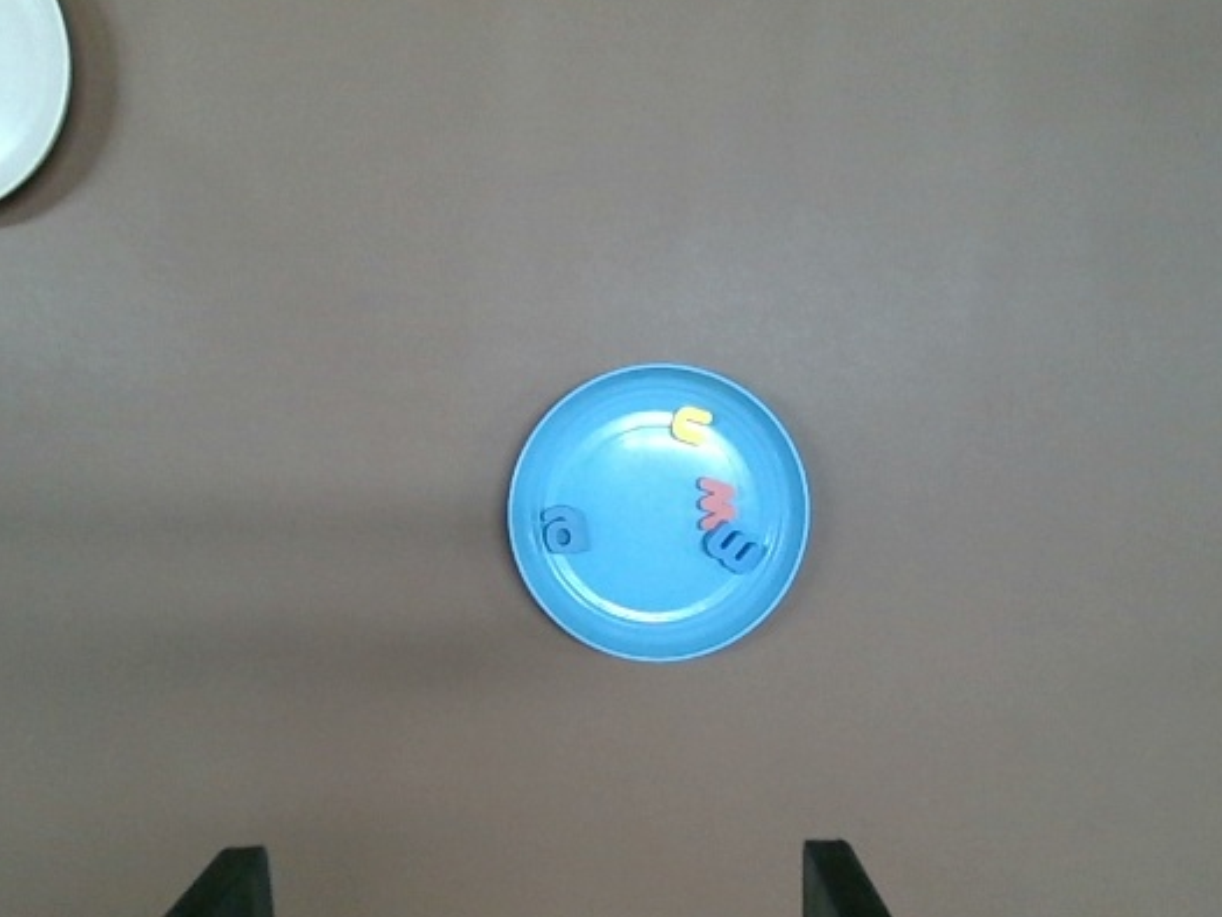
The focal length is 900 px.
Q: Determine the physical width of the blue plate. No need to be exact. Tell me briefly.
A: 198 millimeters
